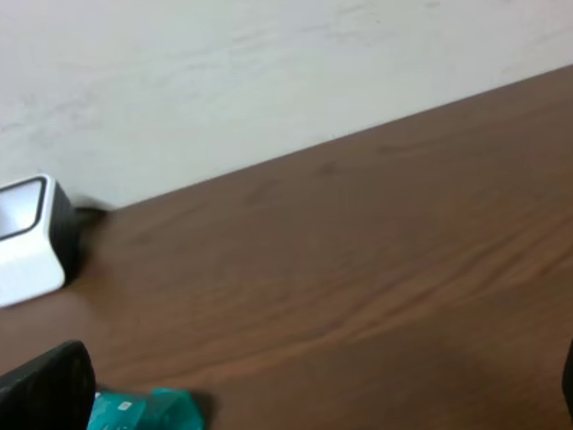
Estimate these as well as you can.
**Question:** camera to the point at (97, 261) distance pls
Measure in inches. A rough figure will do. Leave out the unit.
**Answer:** 20

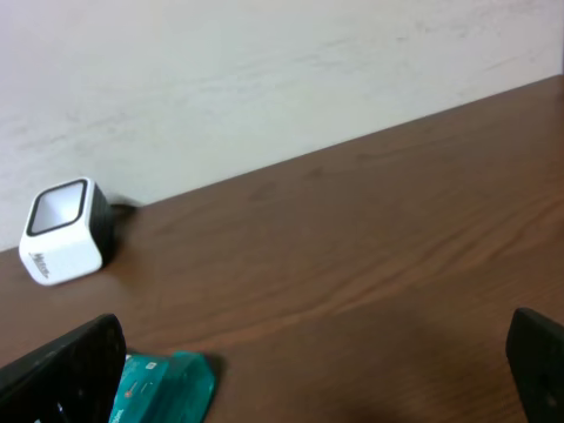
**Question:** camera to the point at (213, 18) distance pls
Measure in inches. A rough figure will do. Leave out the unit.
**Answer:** 20

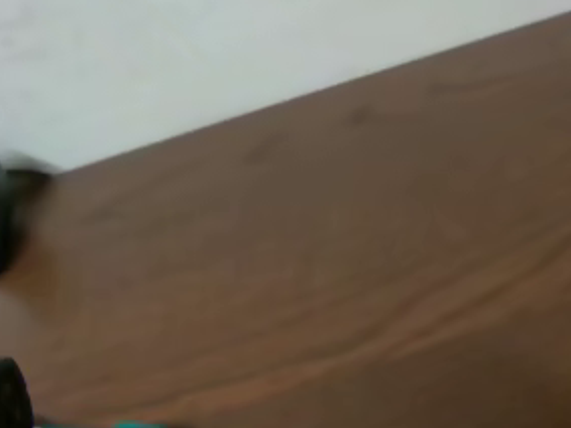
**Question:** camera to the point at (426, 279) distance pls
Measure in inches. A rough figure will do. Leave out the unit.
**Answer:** 14

